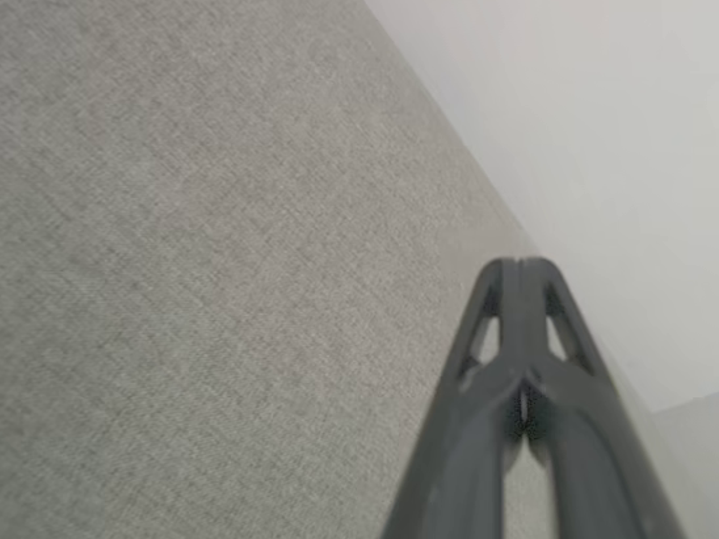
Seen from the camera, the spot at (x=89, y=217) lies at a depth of 20.9 cm.
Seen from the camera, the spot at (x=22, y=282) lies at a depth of 19.0 cm.
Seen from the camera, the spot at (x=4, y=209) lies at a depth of 19.3 cm.
